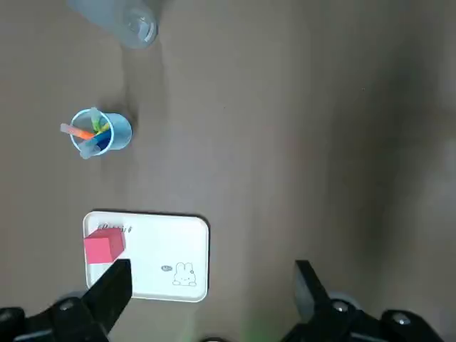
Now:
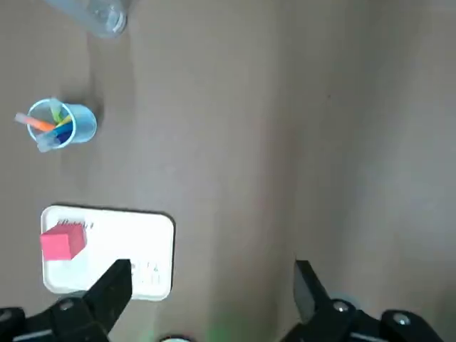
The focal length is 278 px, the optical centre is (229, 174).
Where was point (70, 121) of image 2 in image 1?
[108, 129]
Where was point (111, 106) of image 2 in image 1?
[145, 113]
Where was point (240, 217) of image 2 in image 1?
[274, 218]
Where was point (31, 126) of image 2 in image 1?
[74, 135]
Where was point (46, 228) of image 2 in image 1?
[88, 232]
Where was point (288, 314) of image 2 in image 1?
hidden
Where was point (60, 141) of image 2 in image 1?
[100, 148]
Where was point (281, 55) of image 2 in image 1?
[310, 52]
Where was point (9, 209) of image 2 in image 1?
[55, 215]
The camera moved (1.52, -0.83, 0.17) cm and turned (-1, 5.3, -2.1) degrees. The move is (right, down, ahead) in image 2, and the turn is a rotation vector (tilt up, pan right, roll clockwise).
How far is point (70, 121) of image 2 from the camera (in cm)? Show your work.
Same point in image 1: (108, 129)
Lens distortion: small
Corrected for the turn = (108, 129) rotated by (1, -5.3, 2.1) degrees = (78, 117)
Shift in x = 78 − 70 = 8 px, too small to triangulate
Depth by eye ≈ 53.9 cm
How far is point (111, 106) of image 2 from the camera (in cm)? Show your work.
Same point in image 1: (145, 113)
Lens distortion: small
Corrected for the turn = (145, 113) rotated by (1, -5.3, 2.1) degrees = (118, 102)
Shift in x = 118 − 111 = 7 px, too small to triangulate
Depth by eye ≈ 59.3 cm
